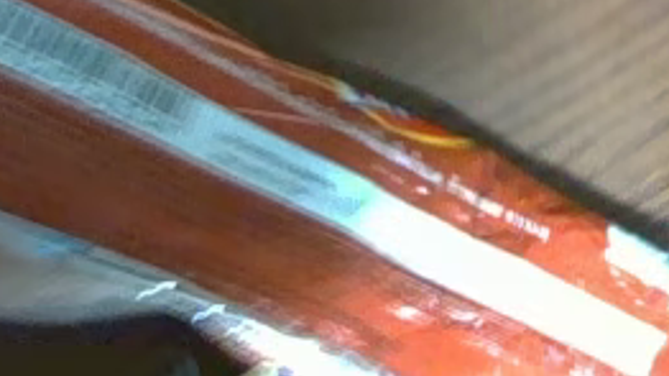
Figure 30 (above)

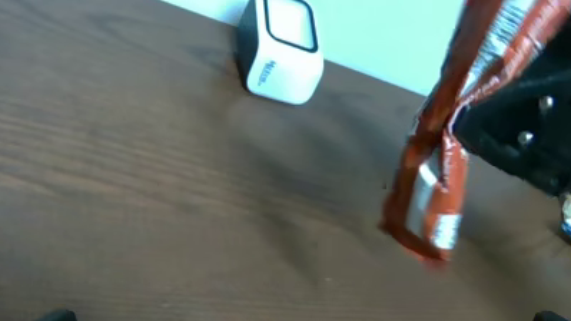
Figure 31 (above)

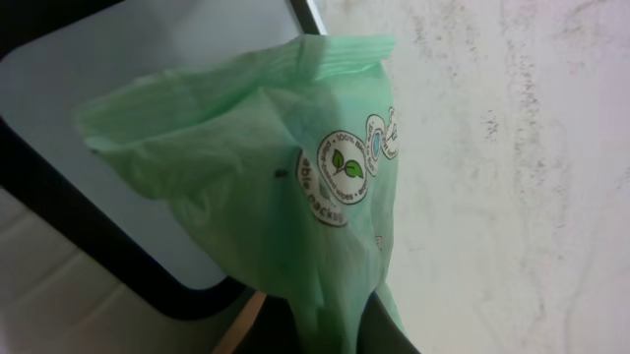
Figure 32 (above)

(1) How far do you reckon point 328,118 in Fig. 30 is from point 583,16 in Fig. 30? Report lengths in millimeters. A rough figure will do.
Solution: 53 millimeters
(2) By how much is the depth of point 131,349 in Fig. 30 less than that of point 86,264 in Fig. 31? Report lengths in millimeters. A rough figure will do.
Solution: 153 millimeters
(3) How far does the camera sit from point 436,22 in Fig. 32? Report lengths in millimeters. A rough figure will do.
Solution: 118 millimeters
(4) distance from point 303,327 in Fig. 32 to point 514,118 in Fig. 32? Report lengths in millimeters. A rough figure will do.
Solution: 119 millimeters
